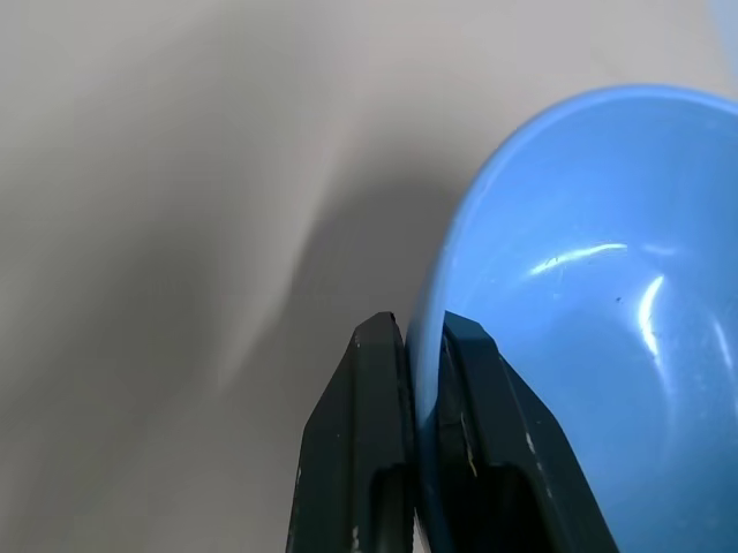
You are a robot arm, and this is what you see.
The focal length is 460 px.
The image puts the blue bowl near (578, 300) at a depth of 13.3 centimetres.
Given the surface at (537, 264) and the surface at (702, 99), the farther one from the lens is the surface at (537, 264).
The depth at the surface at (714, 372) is 13.8 centimetres.
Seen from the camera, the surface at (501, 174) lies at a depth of 9.3 centimetres.
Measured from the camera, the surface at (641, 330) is 13.7 centimetres away.
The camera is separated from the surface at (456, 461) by 6.4 centimetres.
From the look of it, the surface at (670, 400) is 13.6 centimetres from the camera.
